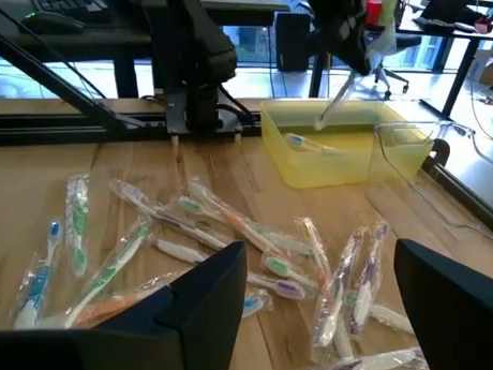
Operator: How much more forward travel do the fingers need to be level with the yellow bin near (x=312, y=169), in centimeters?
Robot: 39 cm
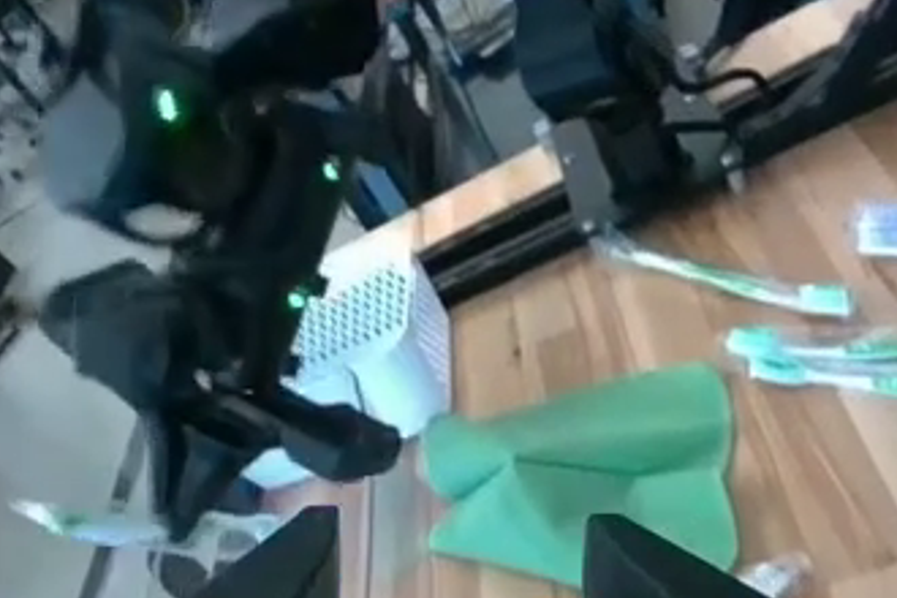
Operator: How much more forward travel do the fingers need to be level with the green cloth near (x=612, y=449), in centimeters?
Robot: 38 cm
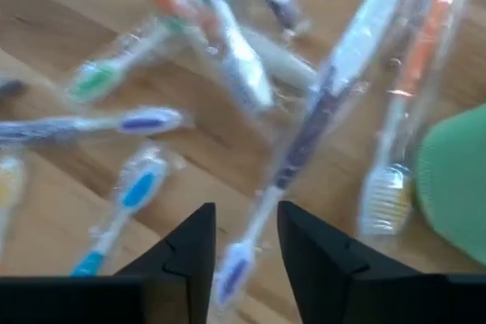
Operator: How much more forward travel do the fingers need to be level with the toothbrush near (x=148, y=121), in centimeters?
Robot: 5 cm
